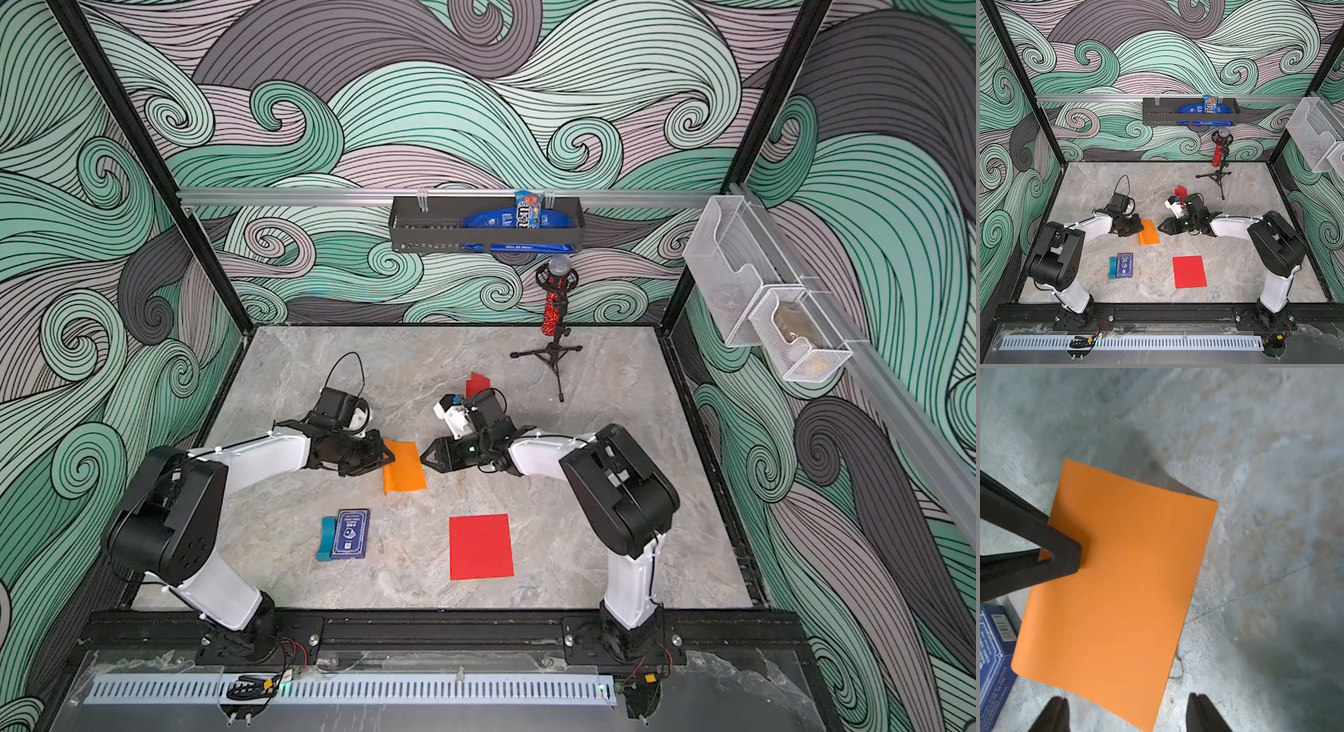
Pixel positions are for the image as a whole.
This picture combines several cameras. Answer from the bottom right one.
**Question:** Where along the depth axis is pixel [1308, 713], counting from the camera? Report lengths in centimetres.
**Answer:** Maybe 11.0 cm.

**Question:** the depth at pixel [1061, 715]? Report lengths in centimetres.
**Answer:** Estimated at 8.4 cm.

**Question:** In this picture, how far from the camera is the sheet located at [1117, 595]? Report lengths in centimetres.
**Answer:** Approximately 15.3 cm.

